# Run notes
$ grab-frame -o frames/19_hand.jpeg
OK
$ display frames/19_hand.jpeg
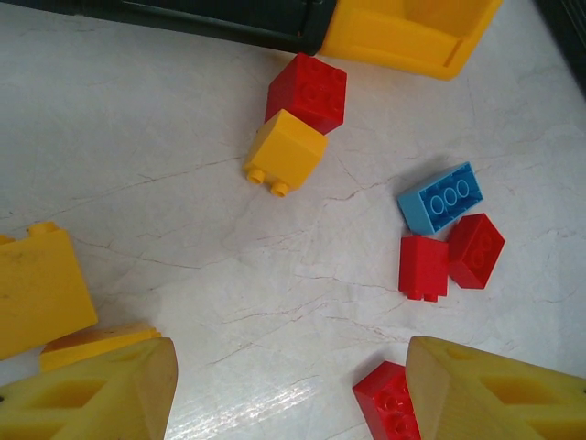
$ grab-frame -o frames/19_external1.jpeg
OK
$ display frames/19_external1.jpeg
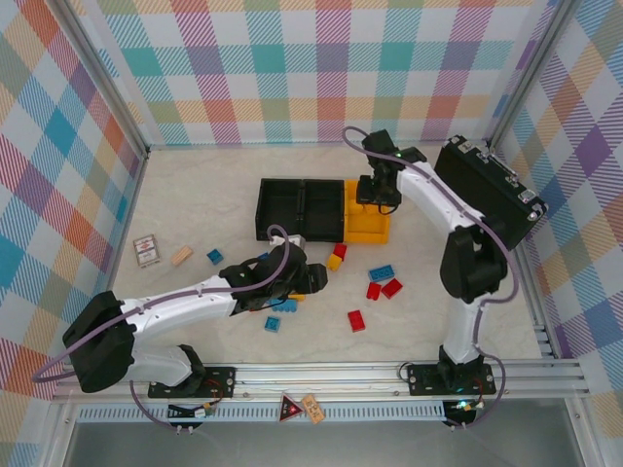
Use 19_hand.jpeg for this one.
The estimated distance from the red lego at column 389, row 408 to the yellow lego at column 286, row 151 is 15.9 cm.
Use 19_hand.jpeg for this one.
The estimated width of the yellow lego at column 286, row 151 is 3.7 cm.
